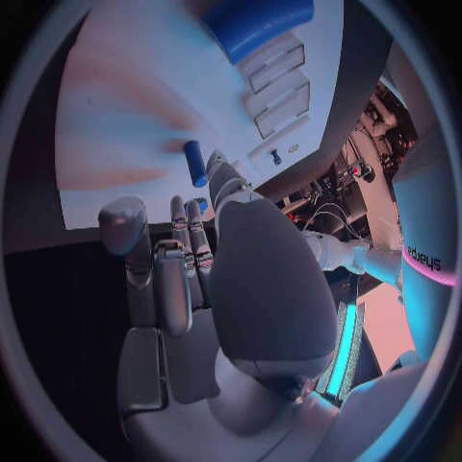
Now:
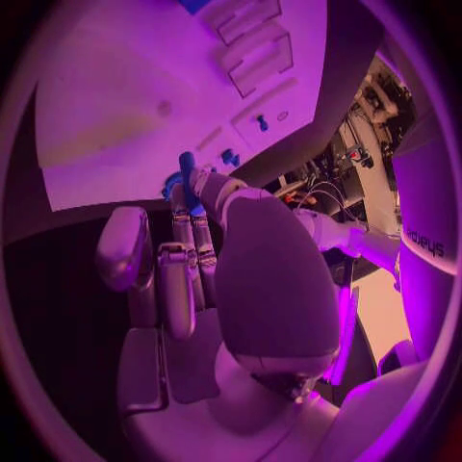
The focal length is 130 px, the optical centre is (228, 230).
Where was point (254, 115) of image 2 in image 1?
[269, 150]
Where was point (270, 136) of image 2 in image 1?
[281, 166]
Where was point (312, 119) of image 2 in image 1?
[318, 147]
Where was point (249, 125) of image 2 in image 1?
[264, 159]
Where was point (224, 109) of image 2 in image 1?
[244, 146]
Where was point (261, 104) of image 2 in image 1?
[276, 140]
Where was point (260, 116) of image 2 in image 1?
[274, 151]
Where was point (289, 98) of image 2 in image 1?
[300, 134]
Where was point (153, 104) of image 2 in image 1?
[181, 141]
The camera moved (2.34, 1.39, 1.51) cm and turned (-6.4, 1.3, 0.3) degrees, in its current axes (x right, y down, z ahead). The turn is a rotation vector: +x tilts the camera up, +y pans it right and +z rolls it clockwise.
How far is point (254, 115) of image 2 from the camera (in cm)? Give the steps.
Match in image 1: (269, 150)
Lens distortion: too large to triangulate
Depth by eye ≈ 17.0 cm
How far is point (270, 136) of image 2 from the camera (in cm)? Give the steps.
Match in image 1: (281, 166)
Lens distortion: too large to triangulate
Depth by eye ≈ 24.7 cm
